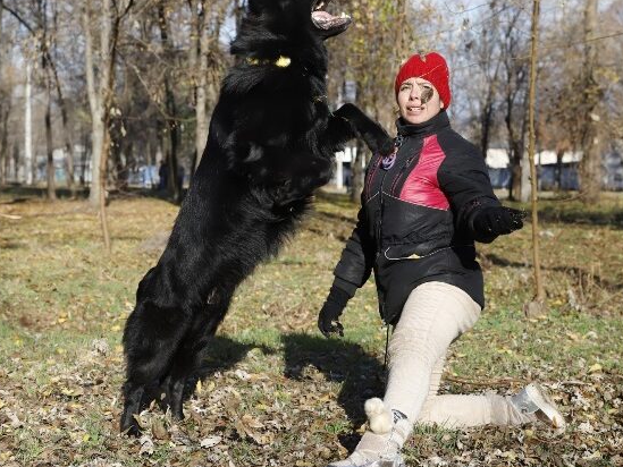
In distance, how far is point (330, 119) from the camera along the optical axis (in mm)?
4709

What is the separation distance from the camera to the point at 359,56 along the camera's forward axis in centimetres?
2132

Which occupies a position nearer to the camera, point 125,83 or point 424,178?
point 424,178

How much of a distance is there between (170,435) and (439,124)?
2.51 meters

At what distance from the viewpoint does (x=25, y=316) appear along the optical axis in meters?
9.32

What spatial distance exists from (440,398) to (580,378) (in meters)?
1.91

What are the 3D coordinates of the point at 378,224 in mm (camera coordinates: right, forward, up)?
(371, 4266, 47)

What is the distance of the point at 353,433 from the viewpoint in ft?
15.6

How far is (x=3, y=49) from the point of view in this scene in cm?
3491

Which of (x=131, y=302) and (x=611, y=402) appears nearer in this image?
(x=611, y=402)

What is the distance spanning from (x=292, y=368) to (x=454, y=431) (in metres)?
2.09

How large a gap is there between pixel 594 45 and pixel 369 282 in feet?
47.8

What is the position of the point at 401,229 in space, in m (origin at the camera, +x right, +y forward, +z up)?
(0.48, 4.15, 0.02)

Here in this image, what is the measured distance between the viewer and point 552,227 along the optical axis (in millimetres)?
19079

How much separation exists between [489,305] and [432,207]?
6188 millimetres

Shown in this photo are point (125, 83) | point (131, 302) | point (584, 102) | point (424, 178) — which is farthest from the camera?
point (125, 83)

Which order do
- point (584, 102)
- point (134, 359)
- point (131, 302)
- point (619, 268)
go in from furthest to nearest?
point (584, 102), point (619, 268), point (131, 302), point (134, 359)

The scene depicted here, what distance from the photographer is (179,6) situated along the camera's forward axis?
17753 mm

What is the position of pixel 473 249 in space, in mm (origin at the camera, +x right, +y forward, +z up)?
(899, 4260, -91)

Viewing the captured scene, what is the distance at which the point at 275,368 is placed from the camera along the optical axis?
6508 mm

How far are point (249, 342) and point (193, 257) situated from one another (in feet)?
10.3

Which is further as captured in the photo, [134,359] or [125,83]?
[125,83]

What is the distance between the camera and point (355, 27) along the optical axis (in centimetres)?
1918
